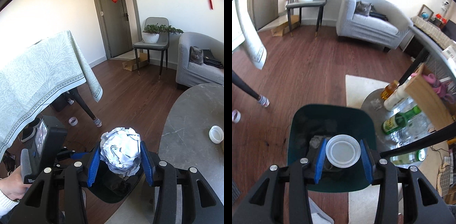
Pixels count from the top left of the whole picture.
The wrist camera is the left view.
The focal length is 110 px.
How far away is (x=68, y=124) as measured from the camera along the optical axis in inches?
37.50

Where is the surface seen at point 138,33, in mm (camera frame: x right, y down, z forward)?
(397, -1259, 1303)

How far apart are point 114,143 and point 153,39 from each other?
4.451ft

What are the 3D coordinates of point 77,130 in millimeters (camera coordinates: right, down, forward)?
(-298, 160, 871)

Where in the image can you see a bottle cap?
[216,134]

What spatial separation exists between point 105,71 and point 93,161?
66.96 inches

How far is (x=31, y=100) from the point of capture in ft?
1.148

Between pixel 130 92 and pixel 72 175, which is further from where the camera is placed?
pixel 130 92

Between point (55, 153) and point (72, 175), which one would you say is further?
point (55, 153)

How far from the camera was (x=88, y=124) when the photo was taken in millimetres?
900

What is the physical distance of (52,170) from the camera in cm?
6.4

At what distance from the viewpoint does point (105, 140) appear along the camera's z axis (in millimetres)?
108

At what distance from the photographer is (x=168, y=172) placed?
0.058 m

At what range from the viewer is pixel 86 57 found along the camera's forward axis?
1797mm

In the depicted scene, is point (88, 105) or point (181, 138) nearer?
point (181, 138)

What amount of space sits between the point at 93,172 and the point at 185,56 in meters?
1.002

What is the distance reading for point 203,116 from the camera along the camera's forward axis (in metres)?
0.142

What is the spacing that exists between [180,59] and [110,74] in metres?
1.014

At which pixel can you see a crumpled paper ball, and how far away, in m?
[120, 151], 0.094 m
